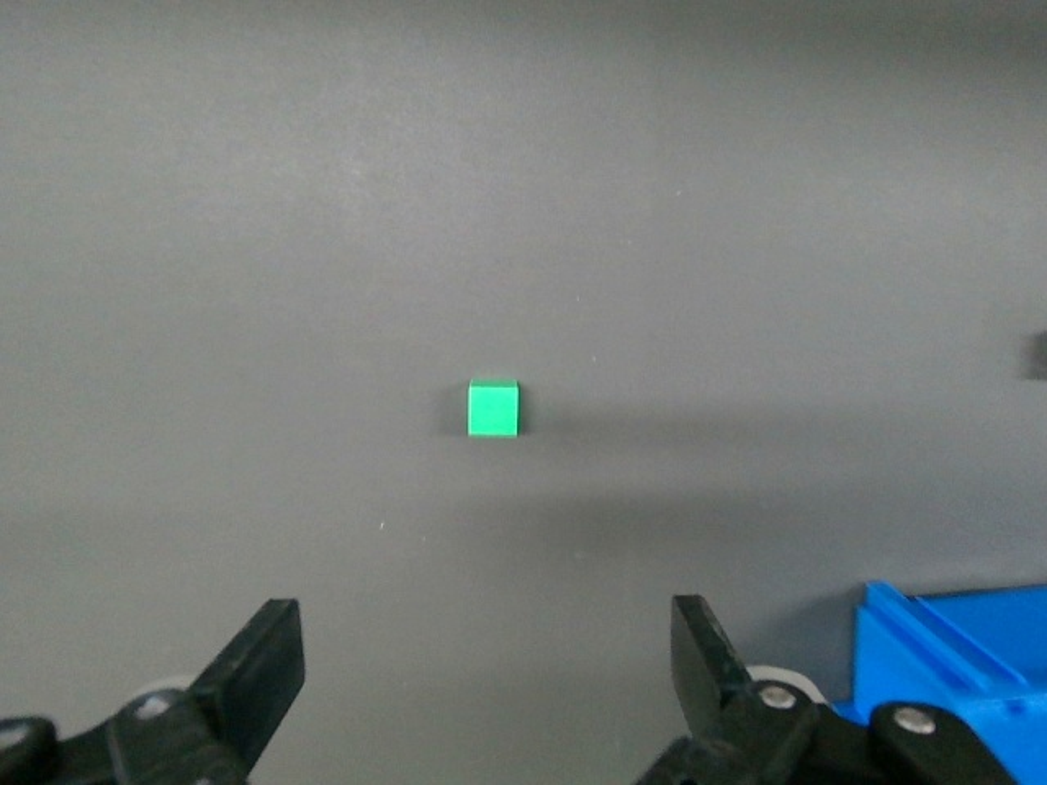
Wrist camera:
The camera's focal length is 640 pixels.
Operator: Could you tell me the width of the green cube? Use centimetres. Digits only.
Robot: 3.5
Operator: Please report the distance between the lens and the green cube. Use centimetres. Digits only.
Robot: 45.9
